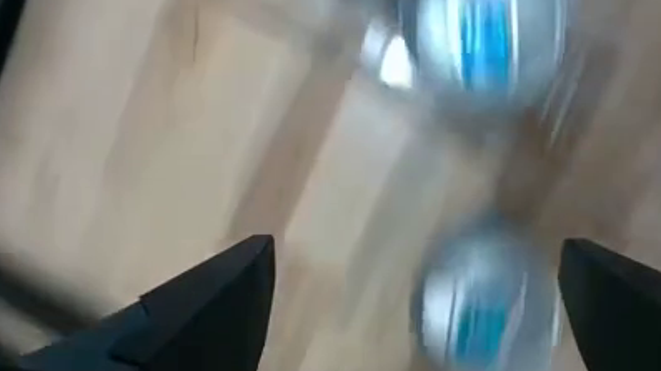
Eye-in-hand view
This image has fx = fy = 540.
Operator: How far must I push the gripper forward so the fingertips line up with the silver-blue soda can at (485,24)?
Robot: 7.4 centimetres
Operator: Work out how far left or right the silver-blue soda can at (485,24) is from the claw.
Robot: right: 2.5 centimetres
